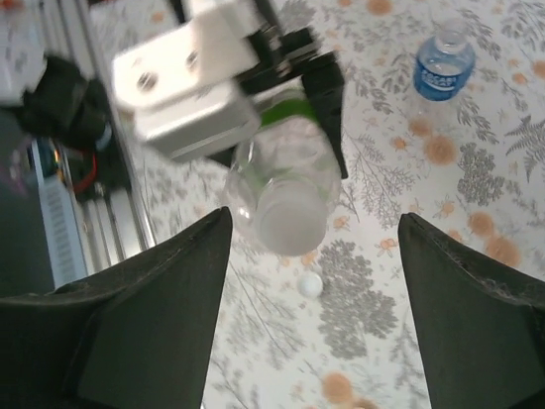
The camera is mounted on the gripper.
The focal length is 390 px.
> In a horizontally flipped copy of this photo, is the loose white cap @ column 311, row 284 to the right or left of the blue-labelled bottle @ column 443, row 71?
right
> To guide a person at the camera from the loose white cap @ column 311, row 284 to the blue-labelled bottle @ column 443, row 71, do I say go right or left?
right
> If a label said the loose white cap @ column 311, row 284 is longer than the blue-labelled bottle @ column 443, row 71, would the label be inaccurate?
yes
